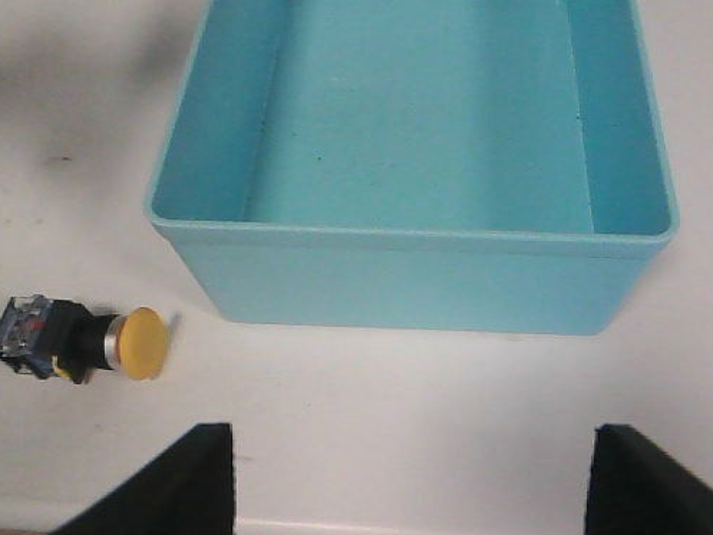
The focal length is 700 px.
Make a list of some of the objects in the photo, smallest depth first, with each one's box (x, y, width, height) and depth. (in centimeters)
- black plastic part: [67, 314, 51, 56]; 36.3 cm
- yellow push button switch: [116, 307, 53, 73]; 36.5 cm
- black plastic part: [32, 300, 63, 84]; 36.7 cm

